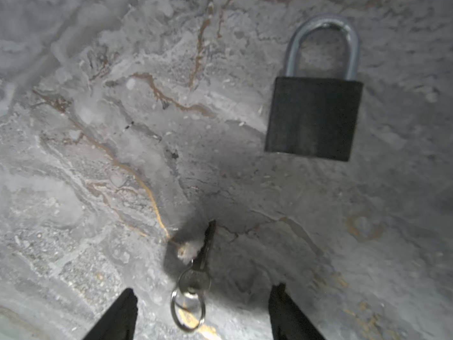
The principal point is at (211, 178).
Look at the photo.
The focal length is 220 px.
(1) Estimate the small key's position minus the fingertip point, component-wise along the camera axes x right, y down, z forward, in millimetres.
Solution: (-1, -7, 16)
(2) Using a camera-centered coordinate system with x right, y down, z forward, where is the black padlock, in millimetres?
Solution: (43, -21, 82)
